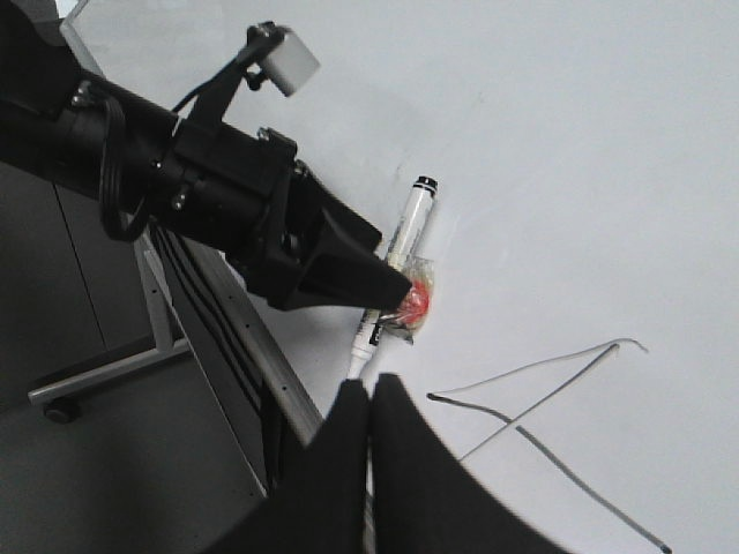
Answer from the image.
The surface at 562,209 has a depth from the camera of 31.3 cm.
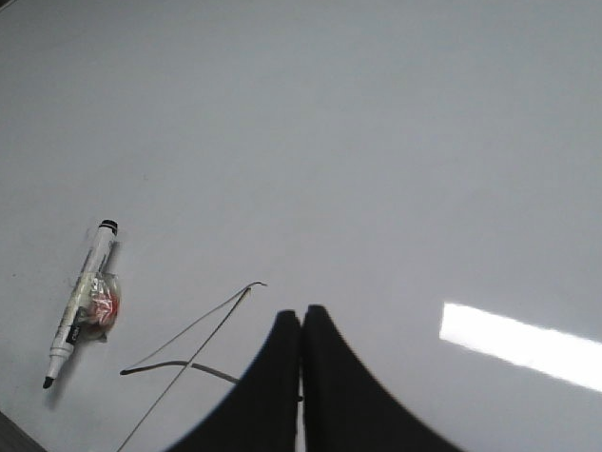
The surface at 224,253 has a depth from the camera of 37.4 cm.
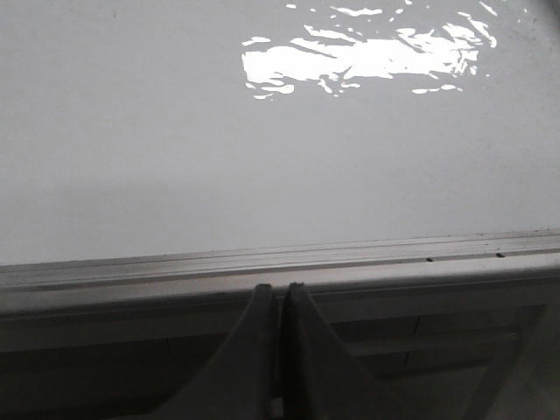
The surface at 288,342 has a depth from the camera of 9.8 cm.
